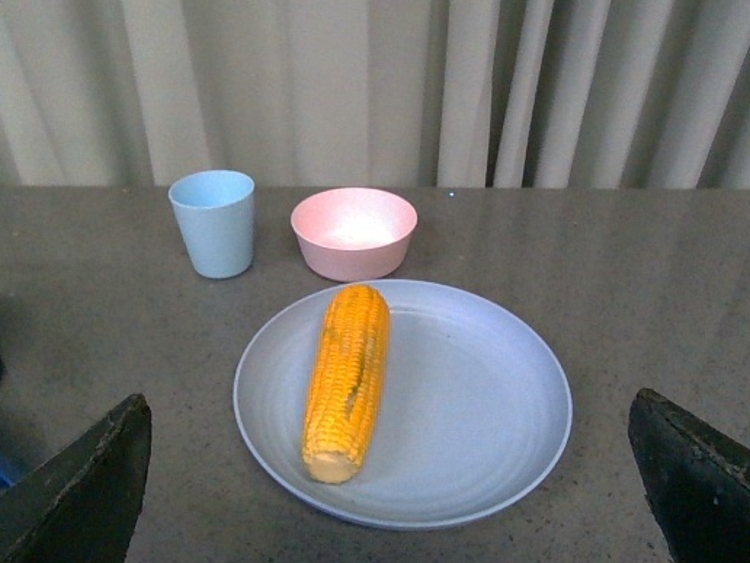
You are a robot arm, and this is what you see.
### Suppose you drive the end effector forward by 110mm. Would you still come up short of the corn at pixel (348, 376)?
Yes

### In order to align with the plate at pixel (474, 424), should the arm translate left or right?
From what I can see, right.

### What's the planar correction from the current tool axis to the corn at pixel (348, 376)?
The in-plane displacement from the gripper axis to the corn at pixel (348, 376) amounts to 4mm left and 170mm down.

